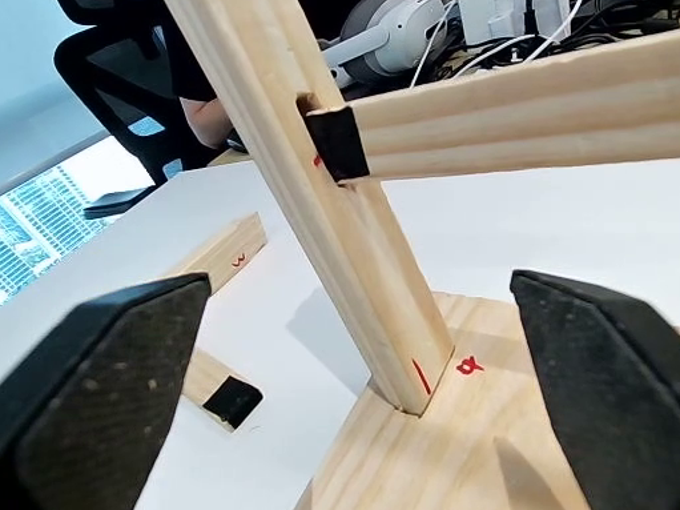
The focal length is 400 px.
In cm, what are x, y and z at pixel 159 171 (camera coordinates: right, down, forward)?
(-51.1, -23.8, 117.3)

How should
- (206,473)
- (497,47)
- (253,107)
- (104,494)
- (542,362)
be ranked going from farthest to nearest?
(497,47) > (206,473) > (253,107) > (542,362) > (104,494)

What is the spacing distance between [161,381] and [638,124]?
0.108 metres

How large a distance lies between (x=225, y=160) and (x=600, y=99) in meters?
0.669

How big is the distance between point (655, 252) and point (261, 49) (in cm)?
21.3

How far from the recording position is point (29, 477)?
51 millimetres

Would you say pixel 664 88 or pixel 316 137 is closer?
pixel 664 88

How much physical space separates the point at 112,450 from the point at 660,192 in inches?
11.50

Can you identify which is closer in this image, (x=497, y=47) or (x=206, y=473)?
(x=206, y=473)

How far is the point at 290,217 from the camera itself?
0.136 metres

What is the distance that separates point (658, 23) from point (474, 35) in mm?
203

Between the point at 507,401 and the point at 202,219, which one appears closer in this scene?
the point at 507,401

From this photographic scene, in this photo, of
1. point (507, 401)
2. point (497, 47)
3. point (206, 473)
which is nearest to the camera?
point (507, 401)

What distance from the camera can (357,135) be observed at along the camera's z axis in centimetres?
12.1

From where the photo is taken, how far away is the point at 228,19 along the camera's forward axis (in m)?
0.115

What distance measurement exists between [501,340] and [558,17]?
17.55 inches

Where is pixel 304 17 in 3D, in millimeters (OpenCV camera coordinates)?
(-12, -78, 134)

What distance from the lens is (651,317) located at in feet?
0.206

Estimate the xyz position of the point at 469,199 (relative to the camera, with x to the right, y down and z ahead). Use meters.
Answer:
(0.099, -0.043, 0.306)

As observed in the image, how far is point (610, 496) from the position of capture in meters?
0.063

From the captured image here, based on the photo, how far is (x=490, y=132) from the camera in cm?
9.8

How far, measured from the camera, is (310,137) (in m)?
0.130

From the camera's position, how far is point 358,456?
0.150 meters
